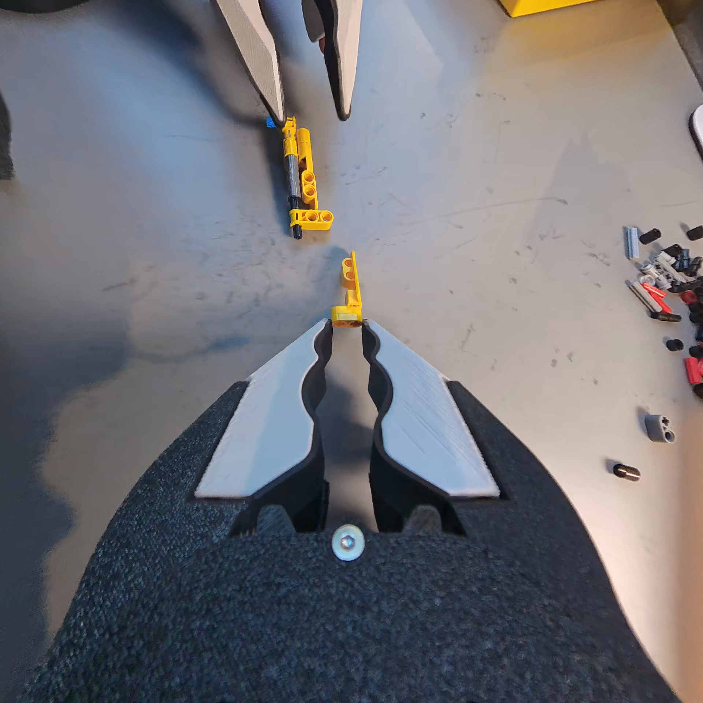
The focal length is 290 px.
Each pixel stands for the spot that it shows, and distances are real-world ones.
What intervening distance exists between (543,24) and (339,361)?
0.33 meters

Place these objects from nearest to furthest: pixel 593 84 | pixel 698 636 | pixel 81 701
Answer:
pixel 81 701
pixel 698 636
pixel 593 84

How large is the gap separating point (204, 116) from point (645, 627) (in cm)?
36.2

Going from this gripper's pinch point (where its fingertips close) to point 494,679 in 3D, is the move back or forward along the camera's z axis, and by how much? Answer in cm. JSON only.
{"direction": "back", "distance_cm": 11.4}

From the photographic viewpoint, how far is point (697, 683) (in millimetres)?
143

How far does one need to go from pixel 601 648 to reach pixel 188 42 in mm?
309

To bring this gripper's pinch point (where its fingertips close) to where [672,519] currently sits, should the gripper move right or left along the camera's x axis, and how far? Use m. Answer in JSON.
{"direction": "right", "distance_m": 0.174}

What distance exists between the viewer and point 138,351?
14.1cm

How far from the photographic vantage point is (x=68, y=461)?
12.7 centimetres

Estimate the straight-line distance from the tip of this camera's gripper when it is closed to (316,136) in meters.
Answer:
0.13

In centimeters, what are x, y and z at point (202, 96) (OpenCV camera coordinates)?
(-9.0, -15.5, 17.9)

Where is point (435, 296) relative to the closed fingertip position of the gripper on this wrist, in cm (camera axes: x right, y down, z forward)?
(4.9, -1.8, 1.9)

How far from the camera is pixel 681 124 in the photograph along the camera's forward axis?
0.24m

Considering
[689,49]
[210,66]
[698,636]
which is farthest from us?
[689,49]

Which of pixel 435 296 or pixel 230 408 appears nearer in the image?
pixel 230 408

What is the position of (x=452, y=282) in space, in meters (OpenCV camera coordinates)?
(0.060, -0.041, 0.175)

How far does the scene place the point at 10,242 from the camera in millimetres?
143

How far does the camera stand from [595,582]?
0.165ft

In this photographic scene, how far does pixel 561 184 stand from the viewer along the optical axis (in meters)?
0.20

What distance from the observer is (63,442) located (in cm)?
12.8

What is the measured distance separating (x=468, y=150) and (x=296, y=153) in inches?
4.70

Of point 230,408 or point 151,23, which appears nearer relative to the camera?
point 230,408

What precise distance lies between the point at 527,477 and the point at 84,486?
0.17m

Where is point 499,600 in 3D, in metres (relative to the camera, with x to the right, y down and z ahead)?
(0.022, 0.038, 0.045)

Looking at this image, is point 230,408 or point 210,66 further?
point 210,66

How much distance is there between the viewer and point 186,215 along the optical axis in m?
0.16

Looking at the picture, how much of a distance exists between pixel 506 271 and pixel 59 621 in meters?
0.27
